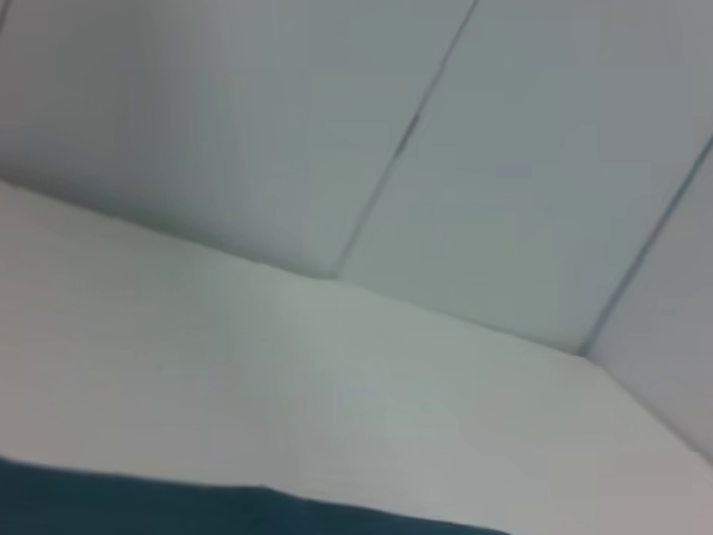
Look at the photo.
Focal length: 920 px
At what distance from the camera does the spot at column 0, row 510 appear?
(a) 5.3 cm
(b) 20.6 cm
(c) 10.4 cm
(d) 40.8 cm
(d) 40.8 cm
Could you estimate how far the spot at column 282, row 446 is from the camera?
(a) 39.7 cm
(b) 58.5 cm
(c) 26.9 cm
(b) 58.5 cm
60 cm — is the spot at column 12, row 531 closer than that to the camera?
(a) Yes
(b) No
(a) Yes
